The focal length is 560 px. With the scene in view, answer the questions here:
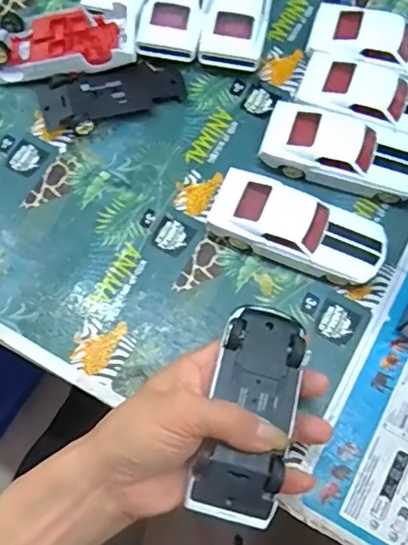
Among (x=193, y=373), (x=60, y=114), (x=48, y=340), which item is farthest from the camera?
(x=60, y=114)

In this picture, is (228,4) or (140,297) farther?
(228,4)

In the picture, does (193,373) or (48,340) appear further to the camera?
(48,340)

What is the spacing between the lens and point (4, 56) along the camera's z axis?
0.48 m

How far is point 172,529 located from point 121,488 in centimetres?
90.7

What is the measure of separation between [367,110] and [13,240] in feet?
0.97

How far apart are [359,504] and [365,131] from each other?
0.27m

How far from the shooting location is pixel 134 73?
1.557 feet

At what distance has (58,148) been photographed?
1.522ft

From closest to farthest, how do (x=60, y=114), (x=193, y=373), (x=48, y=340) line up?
(x=193, y=373) < (x=48, y=340) < (x=60, y=114)

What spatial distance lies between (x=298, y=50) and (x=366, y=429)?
327 millimetres

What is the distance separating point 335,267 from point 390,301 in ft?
0.17

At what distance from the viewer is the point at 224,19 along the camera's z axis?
0.47 metres

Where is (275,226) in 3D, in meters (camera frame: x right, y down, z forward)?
(0.051, -0.033, 0.399)

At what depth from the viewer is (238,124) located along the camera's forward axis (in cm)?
47.0

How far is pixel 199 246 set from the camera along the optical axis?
432 mm

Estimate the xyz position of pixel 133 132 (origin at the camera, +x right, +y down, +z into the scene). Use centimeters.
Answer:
(-5.9, -11.7, 46.9)

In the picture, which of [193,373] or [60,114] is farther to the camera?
[60,114]

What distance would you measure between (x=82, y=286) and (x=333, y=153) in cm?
21.5

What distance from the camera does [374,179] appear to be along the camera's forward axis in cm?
42.4

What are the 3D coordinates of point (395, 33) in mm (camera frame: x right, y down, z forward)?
(158, -197, 459)

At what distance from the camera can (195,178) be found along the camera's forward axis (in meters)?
0.45

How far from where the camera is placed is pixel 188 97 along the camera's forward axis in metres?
0.48
